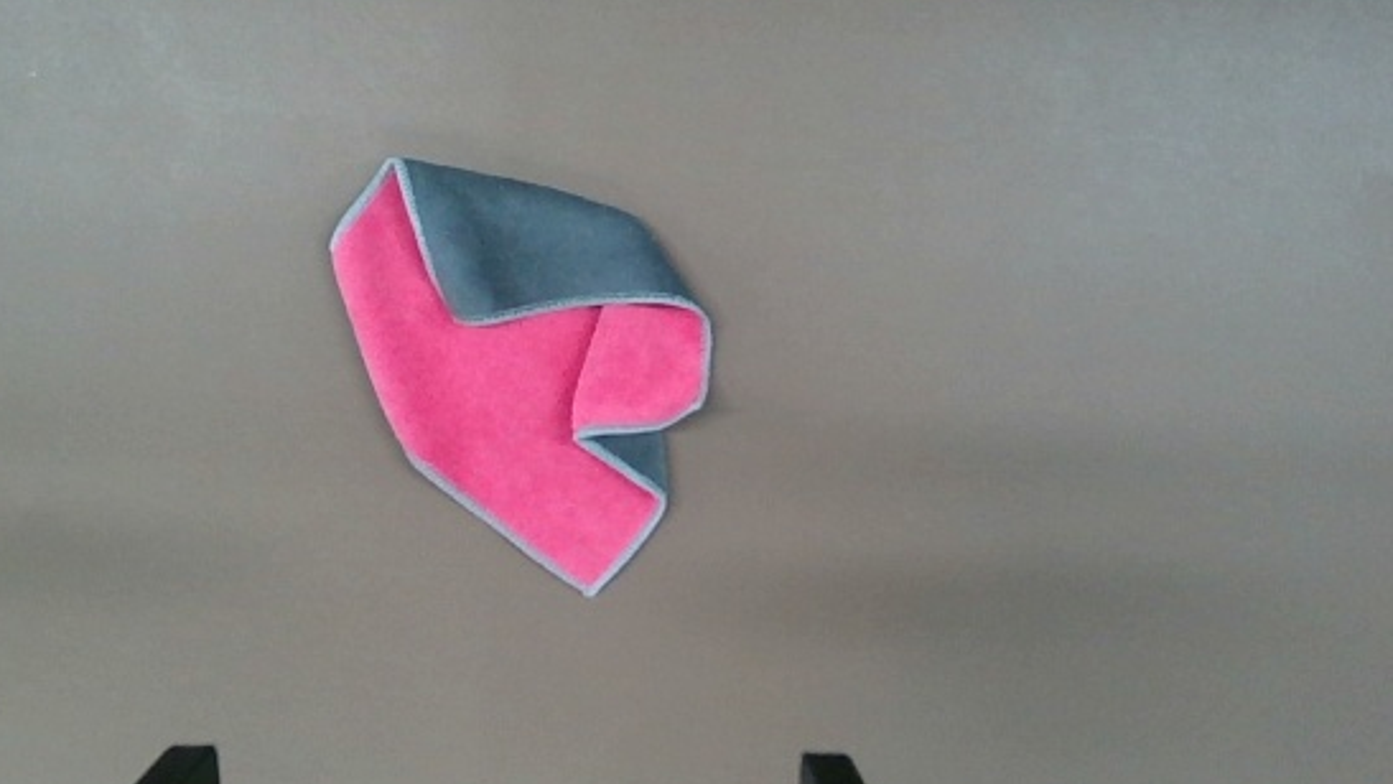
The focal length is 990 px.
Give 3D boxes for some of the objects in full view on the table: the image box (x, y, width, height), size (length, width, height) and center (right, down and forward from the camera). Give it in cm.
- pink and gray cloth: [331, 160, 380, 436]; [23.8, 18.6, 2.3]; [-9.6, -2.1, 54.0] cm

